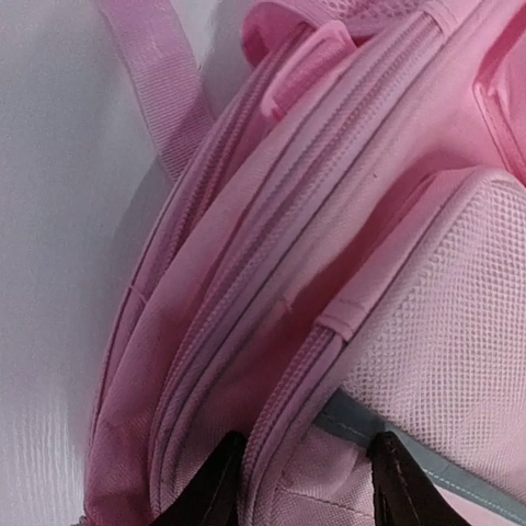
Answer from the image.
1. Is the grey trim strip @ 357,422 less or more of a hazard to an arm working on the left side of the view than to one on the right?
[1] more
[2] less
2
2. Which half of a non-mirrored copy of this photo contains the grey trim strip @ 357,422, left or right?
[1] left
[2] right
2
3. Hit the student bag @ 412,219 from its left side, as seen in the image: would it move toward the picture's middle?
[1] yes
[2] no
2
